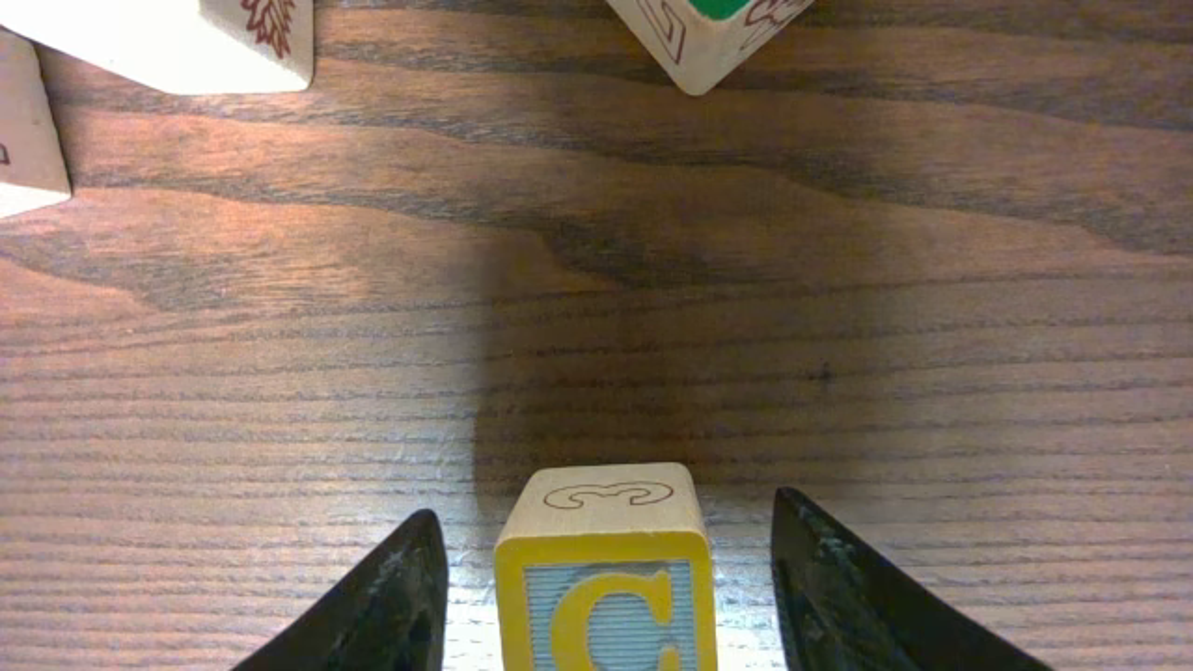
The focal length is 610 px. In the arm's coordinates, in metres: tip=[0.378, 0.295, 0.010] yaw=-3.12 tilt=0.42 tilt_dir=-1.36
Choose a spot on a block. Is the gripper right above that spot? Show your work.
Block: pixel (603, 565)
Where the gripper would land: (589, 554)
Offset right in the image ≈ 0.003 m
Offset up in the image ≈ 0.004 m
Image right, in the arm's axes = (cos(yaw), sin(yaw)) = (cos(-3.12), sin(-3.12)) = (-1.000, -0.022)
Image up, in the arm's axes = (-sin(yaw), cos(yaw)) = (0.022, -1.000)
Move = offset right × image right + offset up × image up = 0.003 × (-1.000, -0.022) + 0.004 × (0.022, -1.000) = (-0.003, -0.004) m
Target = tip + move = (0.378, 0.295) + (-0.003, -0.004) = (0.375, 0.291) m
Distance to move = √((-0.003)² + (-0.004)²) = 0.005 m
Lined up (within 0.02 m)? 0.005 < 0.02, so yes
